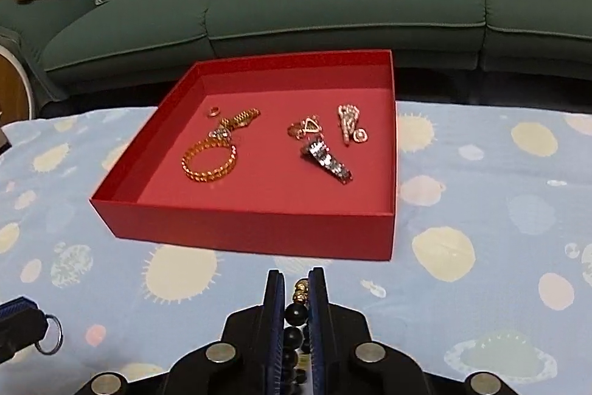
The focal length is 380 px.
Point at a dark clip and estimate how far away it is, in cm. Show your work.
Location: (327, 159)
Endpoints: (307, 141), (350, 179)
Apparent span = sqrt((350 - 307)^2 + (179 - 141)^2) = 57 px
Actual span ≈ 5.2 cm
Depth = focal length * actual span / apparent span = 380 * 5.2 / 57 = 34.7 cm
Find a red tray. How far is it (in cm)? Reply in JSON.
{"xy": [246, 229], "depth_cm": 25.4}
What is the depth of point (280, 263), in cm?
26.6
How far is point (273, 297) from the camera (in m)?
0.10
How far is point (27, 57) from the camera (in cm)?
107.1
